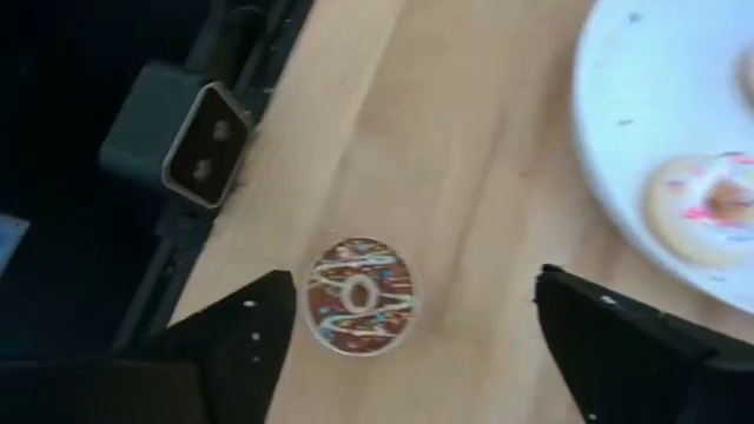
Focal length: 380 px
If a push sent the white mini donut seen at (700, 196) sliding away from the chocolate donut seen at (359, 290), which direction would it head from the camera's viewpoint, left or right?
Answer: right
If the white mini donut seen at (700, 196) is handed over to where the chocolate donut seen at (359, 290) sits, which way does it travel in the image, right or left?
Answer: left
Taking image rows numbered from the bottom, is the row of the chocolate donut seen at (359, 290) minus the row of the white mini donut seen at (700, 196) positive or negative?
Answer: negative
